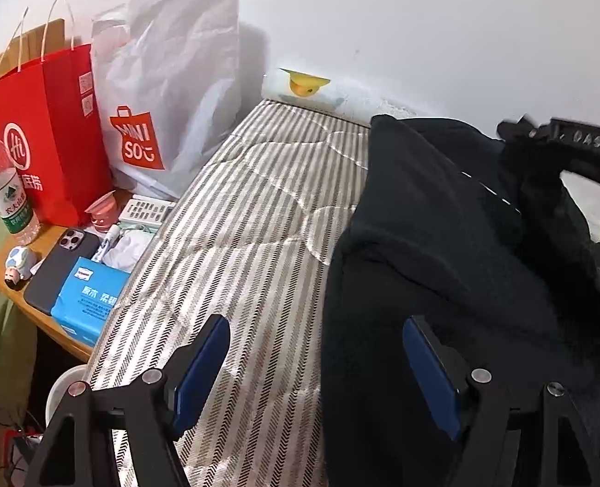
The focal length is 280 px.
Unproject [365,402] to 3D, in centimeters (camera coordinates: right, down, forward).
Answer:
(3.4, 8.4, 12.9)

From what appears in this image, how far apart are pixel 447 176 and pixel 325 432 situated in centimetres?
28.5

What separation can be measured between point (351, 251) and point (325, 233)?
0.03m

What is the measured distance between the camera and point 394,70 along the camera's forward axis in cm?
33.3

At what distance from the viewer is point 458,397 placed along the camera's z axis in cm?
6.1

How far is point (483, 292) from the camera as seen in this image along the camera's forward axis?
19.9 cm

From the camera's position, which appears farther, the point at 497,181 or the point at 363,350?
the point at 497,181

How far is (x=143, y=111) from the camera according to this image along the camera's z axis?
0.28 metres

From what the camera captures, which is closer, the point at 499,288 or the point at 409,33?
the point at 499,288

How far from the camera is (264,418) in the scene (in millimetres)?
120

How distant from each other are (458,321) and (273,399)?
0.447ft

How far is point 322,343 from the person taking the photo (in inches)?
5.78

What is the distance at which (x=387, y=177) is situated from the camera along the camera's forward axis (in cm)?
24.8

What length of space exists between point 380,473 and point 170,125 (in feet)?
1.31

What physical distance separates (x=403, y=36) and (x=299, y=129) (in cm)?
21.1

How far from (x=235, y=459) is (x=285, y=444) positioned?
26 mm

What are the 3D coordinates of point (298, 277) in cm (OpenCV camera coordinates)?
(-0.1, 2.2, 18.0)

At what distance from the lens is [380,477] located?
4.02 inches

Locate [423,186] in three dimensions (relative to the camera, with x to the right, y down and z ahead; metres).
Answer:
(0.120, -0.056, 0.252)

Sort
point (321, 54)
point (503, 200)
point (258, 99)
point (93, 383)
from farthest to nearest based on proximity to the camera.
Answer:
point (258, 99), point (321, 54), point (503, 200), point (93, 383)

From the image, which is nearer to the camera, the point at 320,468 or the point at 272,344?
the point at 320,468

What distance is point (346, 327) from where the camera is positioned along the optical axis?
0.15 m

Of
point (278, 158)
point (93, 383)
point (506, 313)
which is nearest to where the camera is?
point (93, 383)
